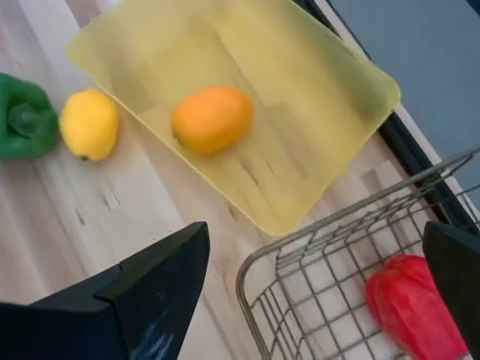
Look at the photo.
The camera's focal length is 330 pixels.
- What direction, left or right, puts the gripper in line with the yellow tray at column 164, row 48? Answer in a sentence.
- I'm going with left.
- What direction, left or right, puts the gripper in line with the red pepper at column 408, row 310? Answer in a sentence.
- I'm going with right.
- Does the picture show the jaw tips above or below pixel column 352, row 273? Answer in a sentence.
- The jaw tips appear above pixel column 352, row 273 in the picture.
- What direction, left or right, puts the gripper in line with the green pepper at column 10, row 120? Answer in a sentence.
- I'm going with left.
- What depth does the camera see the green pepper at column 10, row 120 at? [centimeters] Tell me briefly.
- About 26.7 cm from the camera.
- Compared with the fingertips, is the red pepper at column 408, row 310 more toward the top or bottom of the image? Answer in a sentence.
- The red pepper at column 408, row 310 is nearer the bottom of the image than the fingertips.
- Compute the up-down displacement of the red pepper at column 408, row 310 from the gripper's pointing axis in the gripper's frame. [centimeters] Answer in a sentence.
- Jog 12.2 cm down.
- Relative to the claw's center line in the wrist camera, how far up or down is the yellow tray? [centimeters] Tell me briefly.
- 7.0 cm up in the tool frame.
